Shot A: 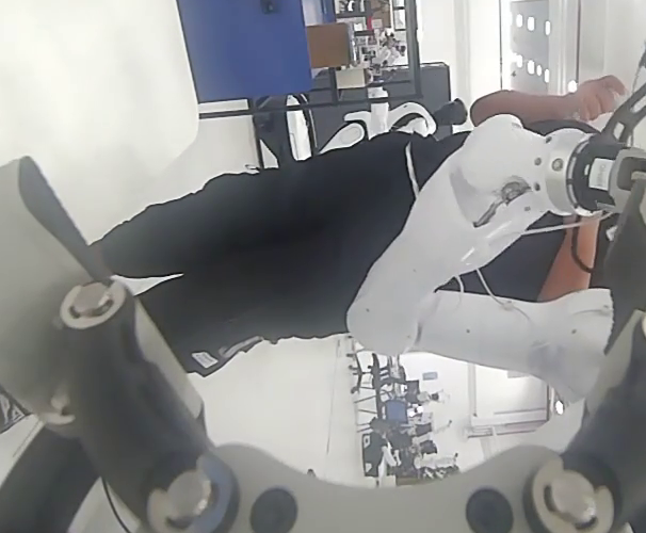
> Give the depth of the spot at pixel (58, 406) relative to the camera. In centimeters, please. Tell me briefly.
Around 9.3 centimetres.
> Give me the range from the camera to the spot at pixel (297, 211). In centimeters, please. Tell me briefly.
Approximately 100.6 centimetres.
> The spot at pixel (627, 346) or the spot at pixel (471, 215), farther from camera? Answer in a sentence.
It's the spot at pixel (471, 215).
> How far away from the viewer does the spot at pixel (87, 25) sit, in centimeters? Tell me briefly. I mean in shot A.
Roughly 45.8 centimetres.
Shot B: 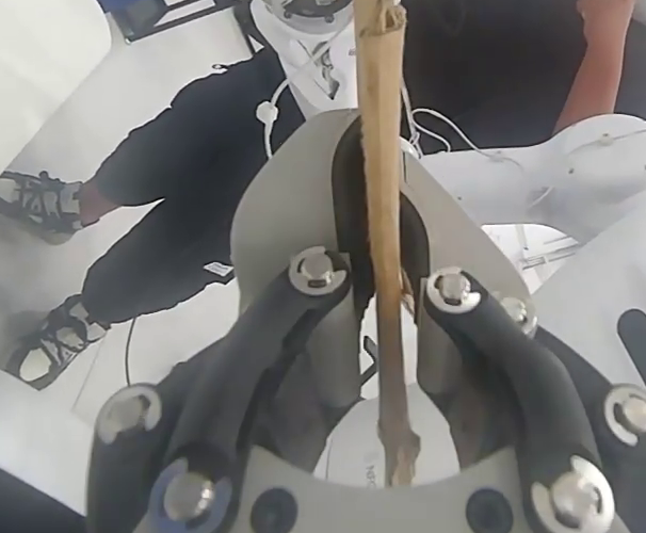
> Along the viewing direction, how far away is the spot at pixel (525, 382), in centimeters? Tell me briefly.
About 7.6 centimetres from the camera.
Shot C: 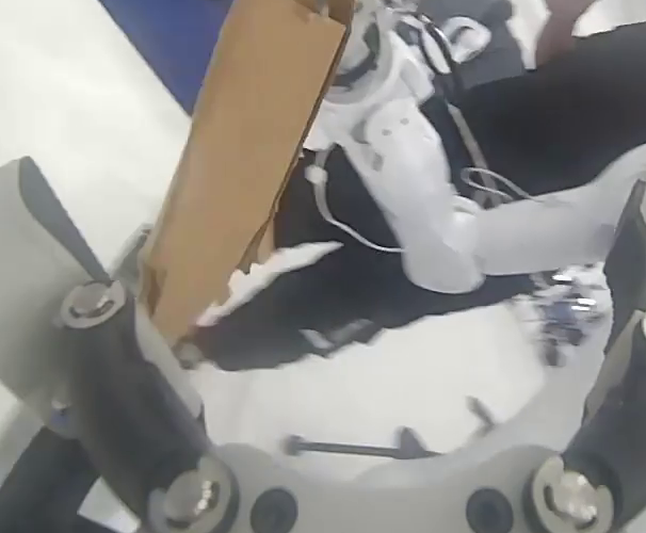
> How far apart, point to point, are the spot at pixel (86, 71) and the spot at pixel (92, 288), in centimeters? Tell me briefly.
Approximately 58.9 centimetres.
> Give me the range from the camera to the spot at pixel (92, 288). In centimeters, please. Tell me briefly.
9.1 centimetres, roughly.
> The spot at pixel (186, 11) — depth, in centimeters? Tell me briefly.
Maybe 75.6 centimetres.
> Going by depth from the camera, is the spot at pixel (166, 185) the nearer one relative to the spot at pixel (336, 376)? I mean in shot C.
yes
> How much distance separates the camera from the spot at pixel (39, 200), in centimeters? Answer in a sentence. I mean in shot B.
It's roughly 134.3 centimetres from the lens.
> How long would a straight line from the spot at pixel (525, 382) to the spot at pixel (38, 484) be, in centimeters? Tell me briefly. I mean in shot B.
Approximately 87.6 centimetres.
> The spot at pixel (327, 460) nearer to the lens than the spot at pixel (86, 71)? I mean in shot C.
no
